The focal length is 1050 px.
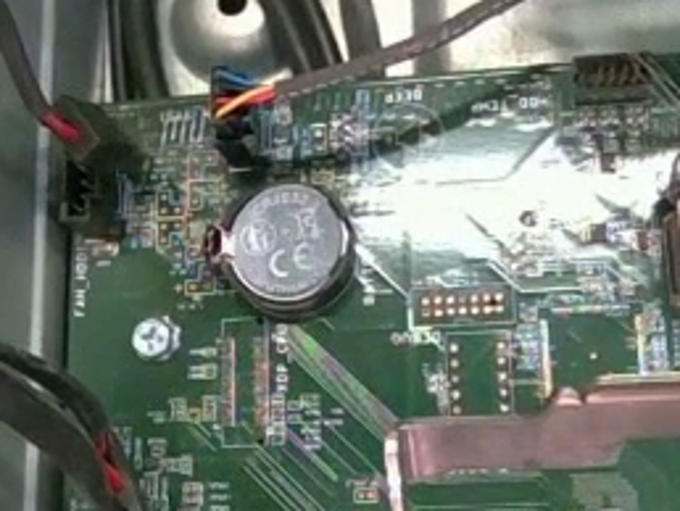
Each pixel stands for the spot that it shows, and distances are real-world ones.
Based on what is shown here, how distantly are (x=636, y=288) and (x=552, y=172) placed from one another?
0.080 ft

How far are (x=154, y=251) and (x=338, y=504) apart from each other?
5.5 cm

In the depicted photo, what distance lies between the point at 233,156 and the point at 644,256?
7.3 centimetres

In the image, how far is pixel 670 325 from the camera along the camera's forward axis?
168mm

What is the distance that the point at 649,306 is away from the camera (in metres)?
0.169

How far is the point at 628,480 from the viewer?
16.2cm

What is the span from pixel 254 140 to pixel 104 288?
37 mm

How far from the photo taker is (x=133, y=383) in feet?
0.581

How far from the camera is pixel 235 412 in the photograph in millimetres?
173

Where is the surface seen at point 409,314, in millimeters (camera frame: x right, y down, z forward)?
(12, 10, 174)

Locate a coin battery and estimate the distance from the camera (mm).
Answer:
[293,246], 173 mm

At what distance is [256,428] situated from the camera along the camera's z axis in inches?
6.77

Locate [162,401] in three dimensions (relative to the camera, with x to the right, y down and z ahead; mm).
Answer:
(-30, 25, 175)

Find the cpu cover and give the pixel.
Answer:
(670, 417)

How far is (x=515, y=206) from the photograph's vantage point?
177 millimetres

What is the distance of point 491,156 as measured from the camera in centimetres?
18.1
